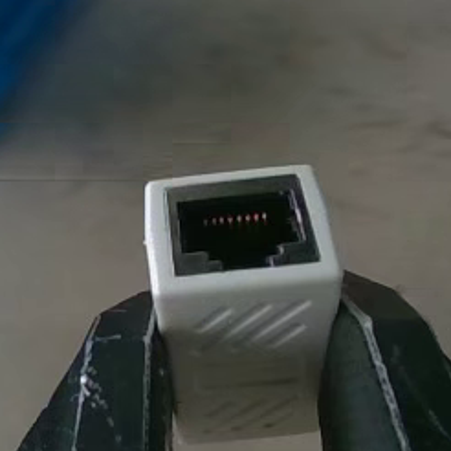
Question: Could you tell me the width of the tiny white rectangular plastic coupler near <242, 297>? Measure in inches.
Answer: 0.8 in

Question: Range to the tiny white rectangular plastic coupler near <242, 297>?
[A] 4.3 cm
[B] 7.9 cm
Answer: B

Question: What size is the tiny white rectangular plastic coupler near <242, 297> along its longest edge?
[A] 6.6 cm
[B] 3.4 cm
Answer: B

